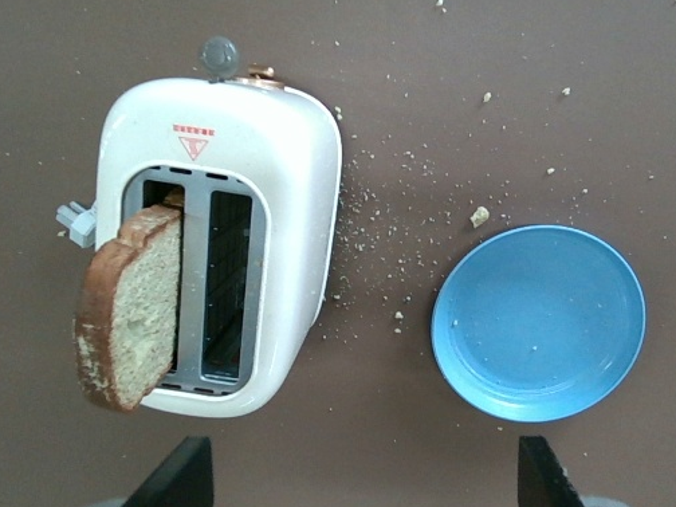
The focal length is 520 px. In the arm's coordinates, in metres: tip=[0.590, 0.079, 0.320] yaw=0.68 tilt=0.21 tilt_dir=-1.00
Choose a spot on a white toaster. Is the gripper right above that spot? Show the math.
White toaster: at (251, 145)
Going straight down, the gripper lands at: (395, 214)
Offset right in the picture ≈ -0.077 m
Offset up in the picture ≈ 0.079 m
Picture right, in the arm's axes = (cos(yaw), sin(yaw)) = (cos(0.68), sin(0.68)) = (0.778, 0.629)
Picture up, in the arm's axes = (-sin(yaw), cos(yaw)) = (-0.629, 0.778)
Move = offset right * picture right + offset up * picture up = -0.077 * (0.778, 0.629) + 0.079 * (-0.629, 0.778) = (-0.110, 0.013) m
Target = tip + move = (0.590, 0.079) + (-0.110, 0.013) = (0.480, 0.092) m
Length of the move = sqrt((-0.110)^2 + 0.013^2) = 0.111 m
Lined up (within 0.02 m)? 0.111 >= 0.02, so no
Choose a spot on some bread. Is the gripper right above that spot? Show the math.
Bread: at (125, 319)
Going straight down, the gripper lands at: (395, 214)
Offset right in the picture ≈ -0.135 m
Offset up in the picture ≈ -0.003 m
Picture right, in the arm's axes = (cos(yaw), sin(yaw)) = (cos(0.68), sin(0.68)) = (0.778, 0.629)
Picture up, in the arm's axes = (-sin(yaw), cos(yaw)) = (-0.629, 0.778)
Move = offset right * picture right + offset up * picture up = -0.135 * (0.778, 0.629) + (-0.003) * (-0.629, 0.778) = (-0.103, -0.087) m
Target = tip + move = (0.590, 0.079) + (-0.103, -0.087) = (0.487, -0.008) m
Length of the move = sqrt((-0.103)^2 + (-0.087)^2) = 0.135 m
Lined up (within 0.02 m)? 0.135 >= 0.02, so no
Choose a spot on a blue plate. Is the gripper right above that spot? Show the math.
Blue plate: at (539, 315)
Going straight down, the gripper lands at: (395, 214)
Offset right in the picture ≈ 0.135 m
Offset up in the picture ≈ -0.100 m
Picture right, in the arm's axes = (cos(yaw), sin(yaw)) = (cos(0.68), sin(0.68)) = (0.778, 0.629)
Picture up, in the arm's axes = (-sin(yaw), cos(yaw)) = (-0.629, 0.778)
Move = offset right * picture right + offset up * picture up = 0.135 * (0.778, 0.629) + (-0.100) * (-0.629, 0.778) = (0.168, 0.007) m
Target = tip + move = (0.590, 0.079) + (0.168, 0.007) = (0.758, 0.086) m
Length of the move = sqrt(0.168^2 + 0.007^2) = 0.168 m
Lined up (within 0.02 m)? 0.168 >= 0.02, so no
